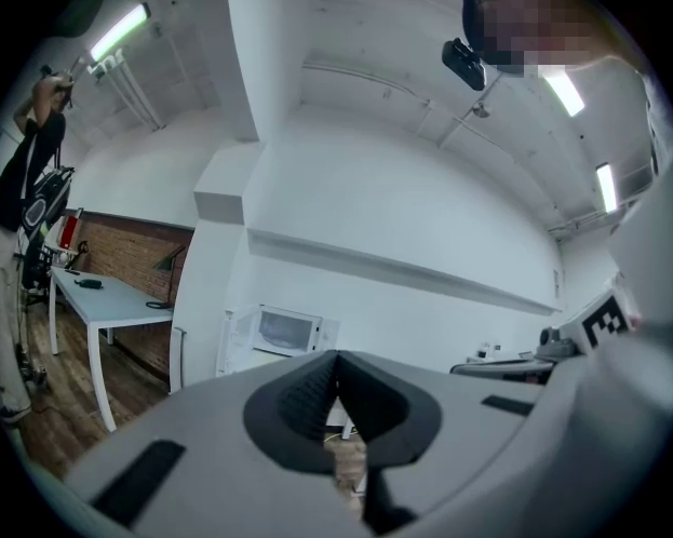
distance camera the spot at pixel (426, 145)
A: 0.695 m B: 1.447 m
B
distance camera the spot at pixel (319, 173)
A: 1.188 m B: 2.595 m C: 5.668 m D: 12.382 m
A
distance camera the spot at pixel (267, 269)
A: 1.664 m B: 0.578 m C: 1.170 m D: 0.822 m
C
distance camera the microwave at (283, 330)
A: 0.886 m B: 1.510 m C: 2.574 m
A
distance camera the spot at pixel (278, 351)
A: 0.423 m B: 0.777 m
B
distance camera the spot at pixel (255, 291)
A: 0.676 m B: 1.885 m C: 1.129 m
C
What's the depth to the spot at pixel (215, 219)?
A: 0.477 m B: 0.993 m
B
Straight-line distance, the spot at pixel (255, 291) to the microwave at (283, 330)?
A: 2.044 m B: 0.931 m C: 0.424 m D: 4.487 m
C
